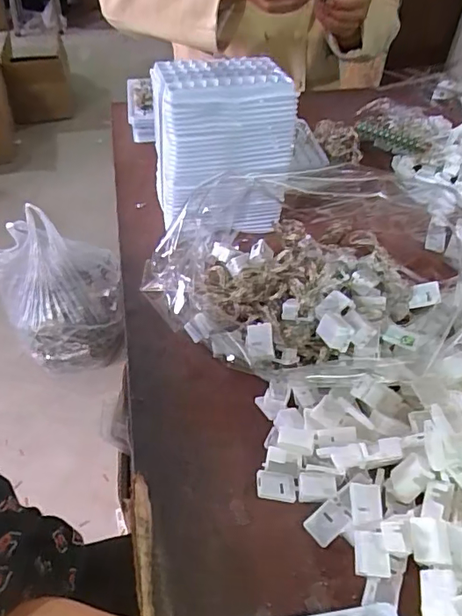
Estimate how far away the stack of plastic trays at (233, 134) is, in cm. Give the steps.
Endpoints: (245, 57), (245, 231)
Real span ~ 18.6 cm
Span in pixels = 231 - 57 = 174 px
Focal length ~ 500 px
Depth = focal length * real span / span in pixels = 500 * 18.6 / 174 = 53.4 cm
